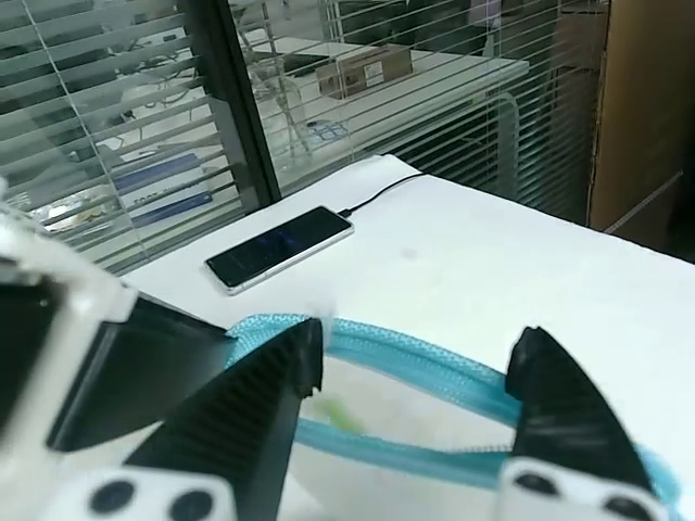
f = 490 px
For my depth test, please say which of the phone at <281, 248> and the spot at <599, 106> is the farther object.
A. the spot at <599, 106>
B. the phone at <281, 248>

A

How far back from the lens is the spot at <550, 72>?
A. 107.2 centimetres
B. 61.7 centimetres
C. 186.1 centimetres
D. 35.5 centimetres

A

Given the spot at <133, 230> and the spot at <228, 477>, return the one farther from the camera.
A. the spot at <133, 230>
B. the spot at <228, 477>

A

Report the point-to-point distance between the spot at <599, 106> and the spot at <254, 89>.
A. 51.1 centimetres
B. 77.5 centimetres
C. 33.8 centimetres
D. 22.3 centimetres

B

